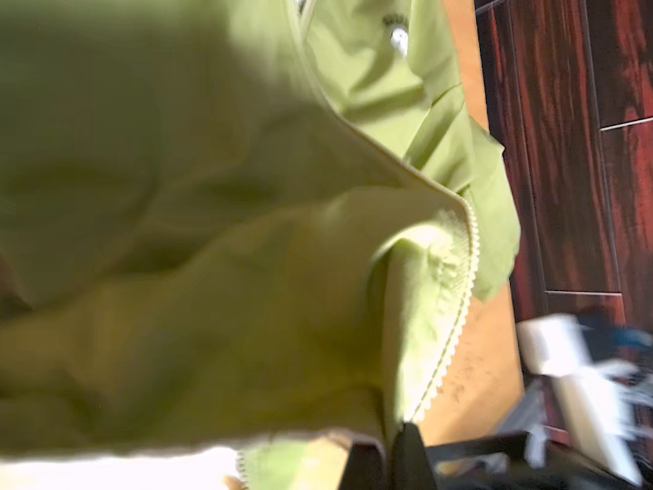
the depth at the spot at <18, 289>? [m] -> 0.219 m
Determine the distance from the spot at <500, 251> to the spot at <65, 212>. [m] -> 0.449 m
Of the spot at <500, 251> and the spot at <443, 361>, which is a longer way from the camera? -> The spot at <500, 251>
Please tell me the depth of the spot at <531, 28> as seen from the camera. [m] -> 0.574 m
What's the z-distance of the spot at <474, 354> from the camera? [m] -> 0.538 m
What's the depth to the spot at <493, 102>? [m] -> 0.638 m
